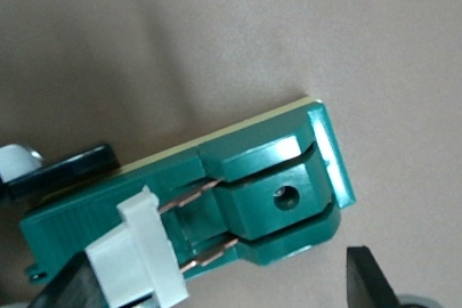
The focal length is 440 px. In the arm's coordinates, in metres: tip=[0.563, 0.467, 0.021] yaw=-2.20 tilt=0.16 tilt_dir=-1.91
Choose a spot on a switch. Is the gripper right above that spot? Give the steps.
Switch: at (229, 209)
Going straight down, the gripper lands at: (224, 267)
Error right in the image ≈ 0.001 m
Error up in the image ≈ 0.024 m
Image right, in the arm's axes = (cos(yaw), sin(yaw)) = (cos(-2.20), sin(-2.20)) = (-0.589, -0.808)
Image up, in the arm's axes = (-sin(yaw), cos(yaw)) = (0.808, -0.589)
Move = error right * image right + error up * image up = 0.001 * (-0.589, -0.808) + 0.024 * (0.808, -0.589) = (0.019, -0.015) m
New position = tip + move = (0.563, 0.467) + (0.019, -0.015) = (0.582, 0.452) m
Distance to move = sqrt(0.019^2 + (-0.015)^2) = 0.024 m
Lined up (within 0.02 m)? 0.024 >= 0.02, so no
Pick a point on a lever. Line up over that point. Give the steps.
Lever: at (143, 248)
Going straight down, the gripper lands at: (224, 267)
Error right in the image ≈ -0.028 m
Error up in the image ≈ 0.016 m
Image right, in the arm's axes = (cos(yaw), sin(yaw)) = (cos(-2.20), sin(-2.20)) = (-0.589, -0.808)
Image up, in the arm's axes = (-sin(yaw), cos(yaw)) = (0.808, -0.589)
Move = error right * image right + error up * image up = -0.028 * (-0.589, -0.808) + 0.016 * (0.808, -0.589) = (0.029, 0.013) m
New position = tip + move = (0.563, 0.467) + (0.029, 0.013) = (0.592, 0.480) m
Distance to move = sqrt(0.029^2 + 0.013^2) = 0.032 m
Lined up before the move (within 0.02 m)? 0.032 >= 0.02, so no
